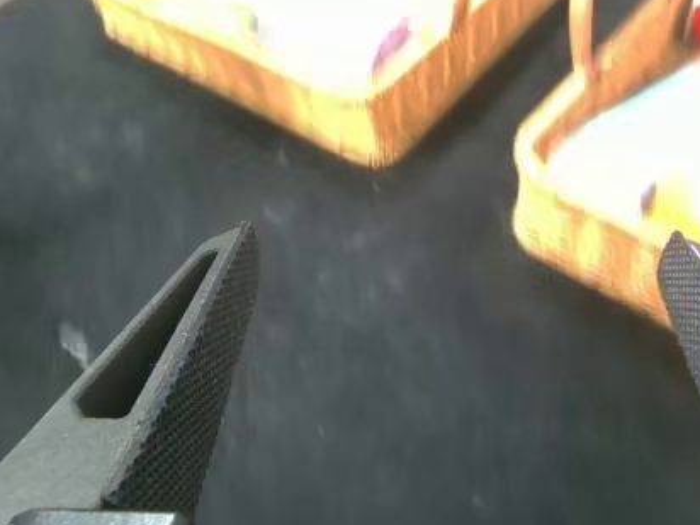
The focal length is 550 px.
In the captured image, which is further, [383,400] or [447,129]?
[447,129]

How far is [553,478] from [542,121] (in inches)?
7.74

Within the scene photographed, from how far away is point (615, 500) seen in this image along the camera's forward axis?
252mm

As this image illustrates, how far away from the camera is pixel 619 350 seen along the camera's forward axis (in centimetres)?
29.2

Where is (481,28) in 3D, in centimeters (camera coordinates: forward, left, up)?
(41.3, -10.1, 17.8)

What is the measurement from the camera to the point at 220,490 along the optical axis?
0.307 metres

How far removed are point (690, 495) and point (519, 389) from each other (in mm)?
96

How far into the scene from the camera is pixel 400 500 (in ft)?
0.918

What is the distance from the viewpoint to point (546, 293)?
1.059ft

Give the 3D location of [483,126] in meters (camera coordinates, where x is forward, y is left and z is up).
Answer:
(0.413, -0.102, 0.103)

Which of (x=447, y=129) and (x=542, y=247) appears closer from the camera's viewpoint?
(x=542, y=247)

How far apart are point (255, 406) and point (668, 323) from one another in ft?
0.796

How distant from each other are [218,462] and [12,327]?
0.196 meters

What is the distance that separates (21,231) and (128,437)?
0.448 meters

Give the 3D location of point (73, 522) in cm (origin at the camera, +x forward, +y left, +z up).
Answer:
(6.8, 3.2, -3.1)

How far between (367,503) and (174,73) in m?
0.435

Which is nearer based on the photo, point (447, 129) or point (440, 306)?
point (440, 306)

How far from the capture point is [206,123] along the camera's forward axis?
492mm

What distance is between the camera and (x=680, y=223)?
10.36 inches

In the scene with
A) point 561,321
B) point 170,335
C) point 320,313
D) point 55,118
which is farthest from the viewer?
point 55,118

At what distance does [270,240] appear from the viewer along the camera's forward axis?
0.400 metres

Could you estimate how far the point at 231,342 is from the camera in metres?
0.114

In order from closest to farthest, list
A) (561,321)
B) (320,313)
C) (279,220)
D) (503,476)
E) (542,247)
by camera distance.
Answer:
(503,476)
(561,321)
(542,247)
(320,313)
(279,220)
